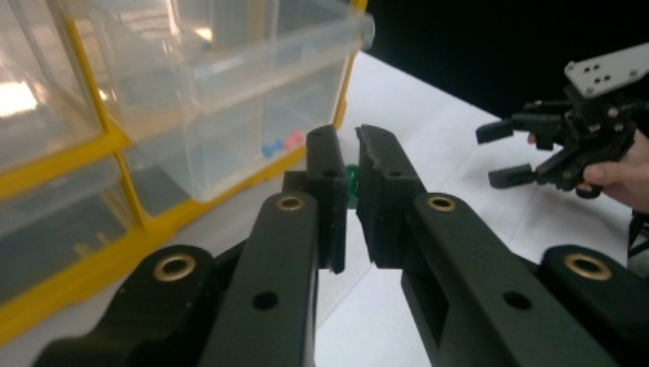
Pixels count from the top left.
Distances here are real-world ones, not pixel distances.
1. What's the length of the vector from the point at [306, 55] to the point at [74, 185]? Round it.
A straight line from the point at [306, 55] to the point at [74, 185] would be 16 cm long.
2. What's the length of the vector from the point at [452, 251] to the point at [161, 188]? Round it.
A straight line from the point at [452, 251] to the point at [161, 188] would be 25 cm long.
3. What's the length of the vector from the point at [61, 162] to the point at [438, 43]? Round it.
A straight line from the point at [61, 162] to the point at [438, 43] would be 98 cm long.
